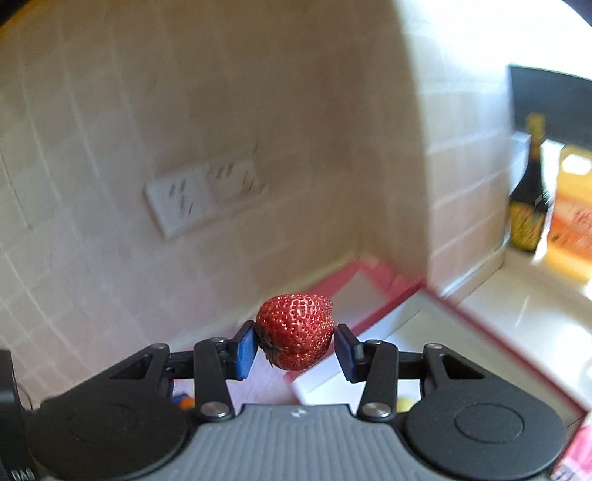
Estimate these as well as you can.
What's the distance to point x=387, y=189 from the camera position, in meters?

0.374 m

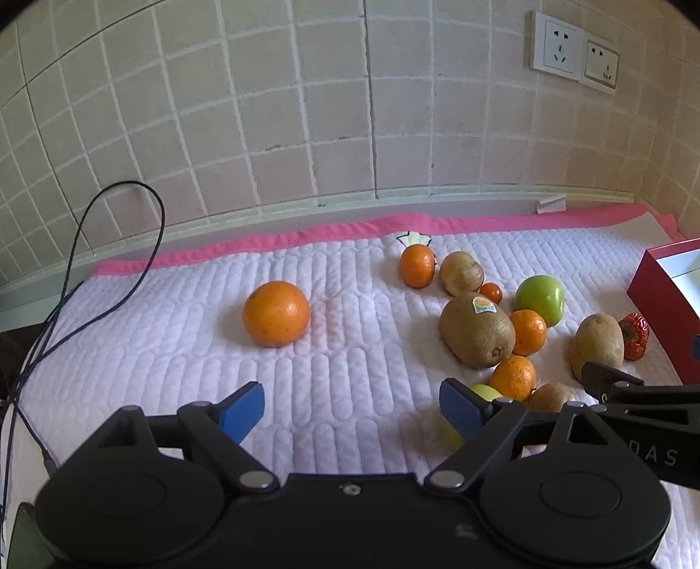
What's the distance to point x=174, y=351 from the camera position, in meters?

0.249 m

